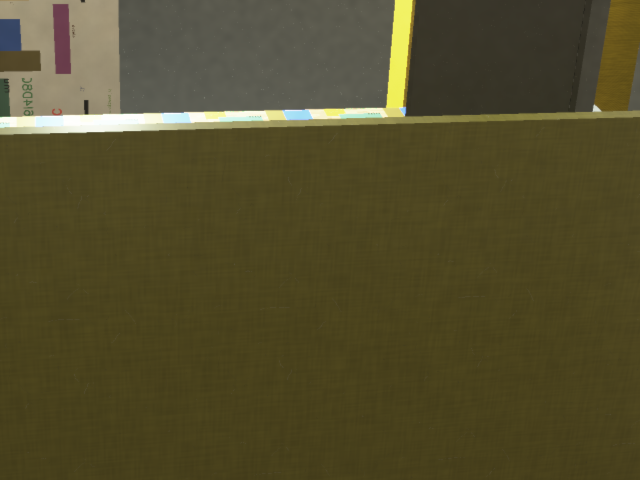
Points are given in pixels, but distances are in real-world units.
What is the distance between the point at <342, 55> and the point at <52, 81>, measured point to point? 228 cm
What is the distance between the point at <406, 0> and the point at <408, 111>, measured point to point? 162 cm
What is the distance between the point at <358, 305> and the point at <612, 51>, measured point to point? 233 cm
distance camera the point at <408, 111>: 196 cm
